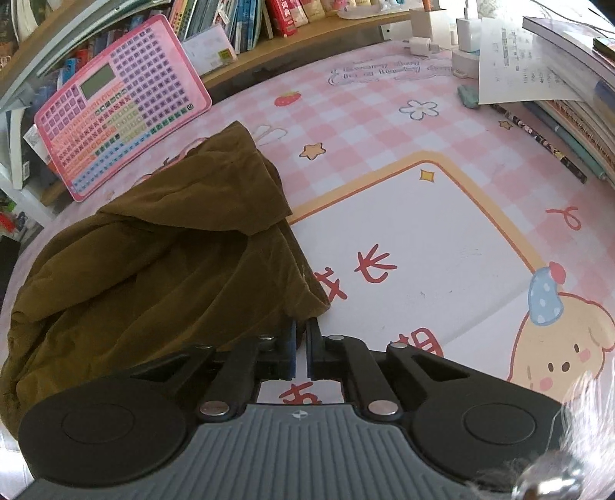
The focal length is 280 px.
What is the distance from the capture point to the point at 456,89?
260 millimetres

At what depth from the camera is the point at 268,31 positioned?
0.419 m

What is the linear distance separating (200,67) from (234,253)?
15.65 inches

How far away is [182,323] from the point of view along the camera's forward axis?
0.181 m

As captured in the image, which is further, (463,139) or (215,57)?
(215,57)

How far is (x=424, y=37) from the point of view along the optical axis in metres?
0.313

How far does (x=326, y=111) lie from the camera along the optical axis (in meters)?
0.298

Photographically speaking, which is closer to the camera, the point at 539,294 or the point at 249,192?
the point at 539,294

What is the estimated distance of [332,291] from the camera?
18.2 cm

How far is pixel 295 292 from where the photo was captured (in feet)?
0.525

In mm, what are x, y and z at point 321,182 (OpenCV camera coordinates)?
(20, -62, 237)

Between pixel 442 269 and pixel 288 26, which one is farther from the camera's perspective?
pixel 288 26

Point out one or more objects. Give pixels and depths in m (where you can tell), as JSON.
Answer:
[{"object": "mat", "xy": [422, 250], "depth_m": 0.176}, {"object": "pen", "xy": [546, 146]}, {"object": "pink key-grid board", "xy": [122, 104], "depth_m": 0.367}]

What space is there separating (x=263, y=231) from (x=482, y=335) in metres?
0.159

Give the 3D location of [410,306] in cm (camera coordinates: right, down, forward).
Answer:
(6.7, 3.0, 16.0)

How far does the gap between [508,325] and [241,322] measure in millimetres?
161

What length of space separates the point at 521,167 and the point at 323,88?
0.262m

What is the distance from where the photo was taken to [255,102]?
1.207ft
